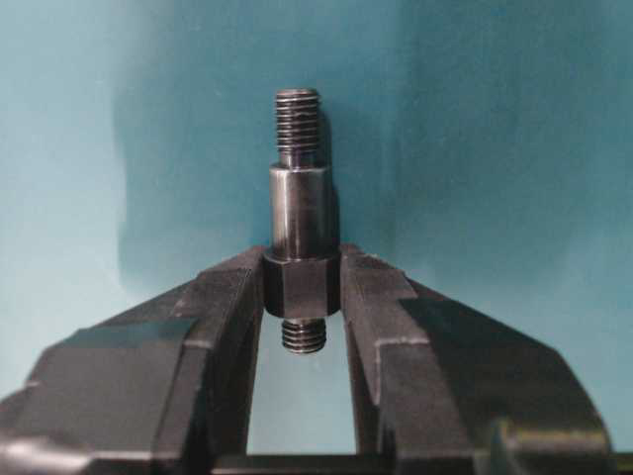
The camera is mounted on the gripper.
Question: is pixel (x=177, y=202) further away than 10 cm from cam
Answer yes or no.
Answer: yes

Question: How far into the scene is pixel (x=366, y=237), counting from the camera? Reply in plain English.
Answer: The picture puts pixel (x=366, y=237) at a depth of 16.9 cm.

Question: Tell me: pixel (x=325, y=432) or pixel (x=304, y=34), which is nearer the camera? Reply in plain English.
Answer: Looking at pixel (x=325, y=432) and pixel (x=304, y=34), the camera sits closer to pixel (x=304, y=34).

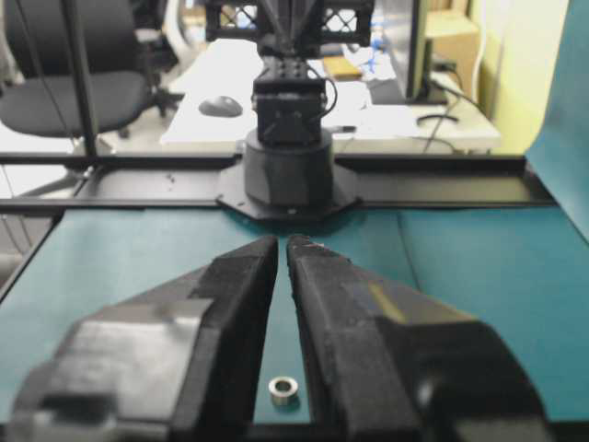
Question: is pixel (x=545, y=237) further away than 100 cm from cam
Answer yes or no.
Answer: no

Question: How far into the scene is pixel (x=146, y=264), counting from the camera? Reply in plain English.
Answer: The picture puts pixel (x=146, y=264) at a depth of 60.2 cm.

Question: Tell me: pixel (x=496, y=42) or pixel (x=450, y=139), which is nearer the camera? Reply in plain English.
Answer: Looking at pixel (x=496, y=42) and pixel (x=450, y=139), the camera sits closer to pixel (x=450, y=139).

